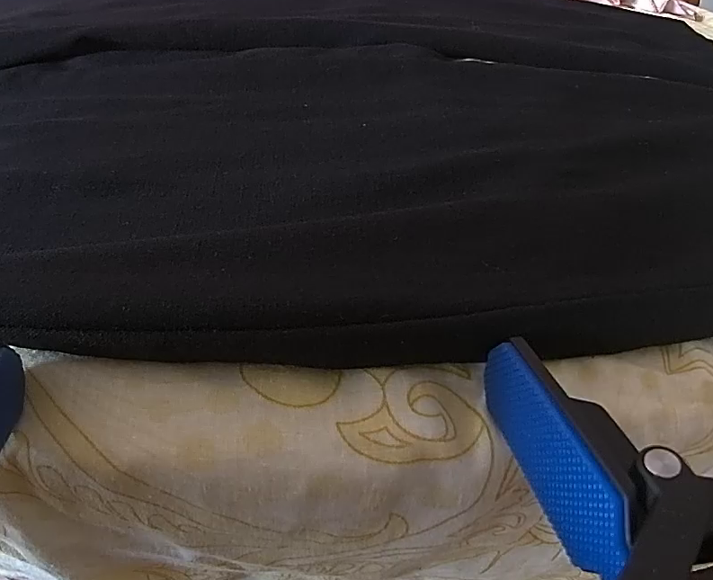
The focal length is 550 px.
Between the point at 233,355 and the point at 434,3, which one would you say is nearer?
the point at 233,355

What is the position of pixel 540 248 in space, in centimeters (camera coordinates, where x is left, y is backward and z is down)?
(-4.9, -14.2, -0.9)

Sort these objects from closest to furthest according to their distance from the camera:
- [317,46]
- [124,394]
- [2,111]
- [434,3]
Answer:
[124,394], [2,111], [317,46], [434,3]

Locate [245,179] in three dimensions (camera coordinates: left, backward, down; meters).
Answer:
(0.033, -0.160, -0.033)

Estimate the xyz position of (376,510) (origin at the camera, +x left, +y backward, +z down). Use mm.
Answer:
(-6, -115, 48)

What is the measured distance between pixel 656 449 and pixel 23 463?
0.12 metres

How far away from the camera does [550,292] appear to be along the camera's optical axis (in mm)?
131

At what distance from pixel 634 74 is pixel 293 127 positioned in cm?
22.5

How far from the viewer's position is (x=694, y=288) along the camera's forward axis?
0.14 metres

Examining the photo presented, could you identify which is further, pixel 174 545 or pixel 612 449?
pixel 174 545

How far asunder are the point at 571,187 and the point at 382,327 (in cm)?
9.0

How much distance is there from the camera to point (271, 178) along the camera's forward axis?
0.16 meters

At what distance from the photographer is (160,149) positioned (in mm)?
169

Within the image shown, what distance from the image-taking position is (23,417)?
0.329 feet

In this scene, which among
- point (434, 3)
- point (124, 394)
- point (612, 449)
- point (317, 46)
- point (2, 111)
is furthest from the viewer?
point (434, 3)

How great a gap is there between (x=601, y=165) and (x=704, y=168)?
0.06 metres

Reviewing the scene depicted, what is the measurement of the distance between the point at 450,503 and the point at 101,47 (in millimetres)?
249

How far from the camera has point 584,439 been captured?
0.275 feet

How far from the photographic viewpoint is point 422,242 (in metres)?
0.14

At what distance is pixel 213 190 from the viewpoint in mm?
155

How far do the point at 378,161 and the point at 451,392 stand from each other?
8.2 centimetres

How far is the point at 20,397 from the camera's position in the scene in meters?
0.10
